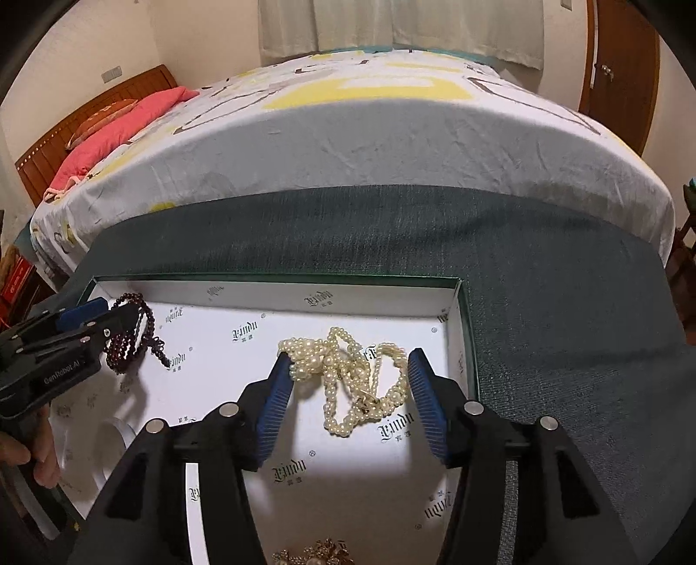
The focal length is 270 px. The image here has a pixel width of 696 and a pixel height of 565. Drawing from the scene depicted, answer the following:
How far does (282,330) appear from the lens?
0.158 metres

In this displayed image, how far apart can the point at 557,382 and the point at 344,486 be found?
0.448ft

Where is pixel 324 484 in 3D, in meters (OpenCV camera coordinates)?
(-0.013, 0.094, 0.104)

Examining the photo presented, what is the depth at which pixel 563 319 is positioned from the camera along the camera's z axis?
14.6 cm

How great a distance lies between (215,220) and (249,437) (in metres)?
0.263

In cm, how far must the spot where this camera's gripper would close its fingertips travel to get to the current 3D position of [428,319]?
5.2

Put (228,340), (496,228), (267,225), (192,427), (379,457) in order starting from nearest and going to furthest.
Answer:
(192,427), (379,457), (228,340), (496,228), (267,225)

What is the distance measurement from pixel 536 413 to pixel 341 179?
274mm

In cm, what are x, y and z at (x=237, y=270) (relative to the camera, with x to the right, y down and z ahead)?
(-9.6, -1.7, 21.0)

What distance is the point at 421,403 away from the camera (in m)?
0.096

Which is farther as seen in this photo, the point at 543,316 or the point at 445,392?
the point at 543,316

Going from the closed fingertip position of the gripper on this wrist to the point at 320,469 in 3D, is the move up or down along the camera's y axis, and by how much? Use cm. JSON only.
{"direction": "down", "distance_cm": 5.1}

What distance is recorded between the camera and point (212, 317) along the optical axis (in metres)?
0.170

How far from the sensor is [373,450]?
0.371 ft

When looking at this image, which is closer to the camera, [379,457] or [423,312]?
[379,457]

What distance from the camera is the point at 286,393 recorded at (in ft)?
0.352

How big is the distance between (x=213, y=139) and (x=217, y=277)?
9.35 inches

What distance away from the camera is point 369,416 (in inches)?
4.71

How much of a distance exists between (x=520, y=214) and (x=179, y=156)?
43.6 cm

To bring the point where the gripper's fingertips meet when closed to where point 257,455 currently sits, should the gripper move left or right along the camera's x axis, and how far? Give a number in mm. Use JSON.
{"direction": "left", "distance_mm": 29}

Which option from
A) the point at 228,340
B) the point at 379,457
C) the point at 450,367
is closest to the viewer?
the point at 379,457

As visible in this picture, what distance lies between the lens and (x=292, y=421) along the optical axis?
126mm

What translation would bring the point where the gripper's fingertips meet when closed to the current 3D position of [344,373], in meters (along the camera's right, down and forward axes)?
(-0.005, 0.006, 0.004)

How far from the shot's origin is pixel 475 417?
71 millimetres

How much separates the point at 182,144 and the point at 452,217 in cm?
36.5

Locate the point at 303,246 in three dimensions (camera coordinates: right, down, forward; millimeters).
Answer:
(-40, -37, 217)

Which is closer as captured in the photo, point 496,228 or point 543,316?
point 543,316
